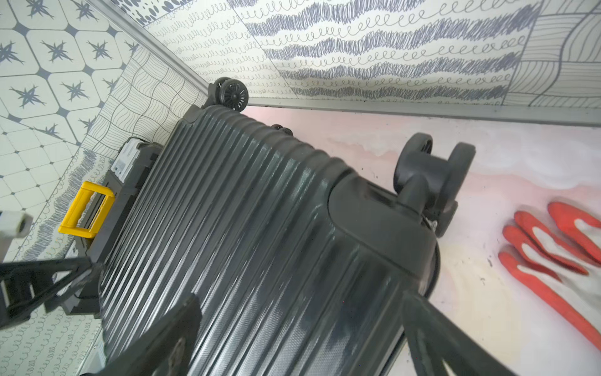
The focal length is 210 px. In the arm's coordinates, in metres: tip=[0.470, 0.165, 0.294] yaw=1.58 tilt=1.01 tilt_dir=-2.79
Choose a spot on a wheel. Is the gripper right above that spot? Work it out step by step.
Wheel: pixel (232, 90)
Spot straight below the gripper: (335, 303)
Gap right in the picture: about -0.168 m
Gap up in the picture: about 0.293 m
Picture right, in the arm's axes = (cos(yaw), sin(yaw)) = (cos(1.58), sin(1.58)) = (-0.009, 1.000)
Picture up, in the arm's axes = (-sin(yaw), cos(yaw)) = (-1.000, -0.009)
Move = gap right * picture right + gap up * picture up = -0.168 * (-0.009, 1.000) + 0.293 * (-1.000, -0.009) = (-0.291, -0.171) m
Goal = tip + move = (0.470, 0.165) + (-0.291, -0.171) = (0.179, -0.006) m
Length of the move = sqrt((-0.291)^2 + (-0.171)^2) = 0.338 m
Lined up (within 0.02 m)? 0.338 >= 0.02, so no
